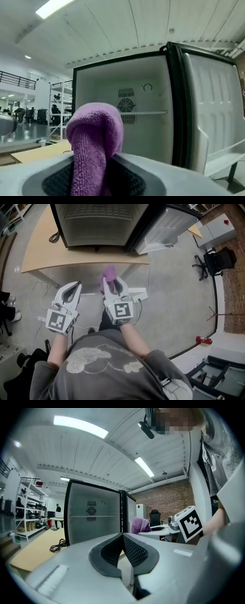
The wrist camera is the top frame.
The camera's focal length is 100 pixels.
Say the depth of point column 125, row 21. Use m.
1.84 meters
From the camera's point of view, is point column 88, row 46 or point column 168, row 16 farther away?
Point column 88, row 46
How far does the camera sit from point column 88, row 77 in m?
0.47 meters
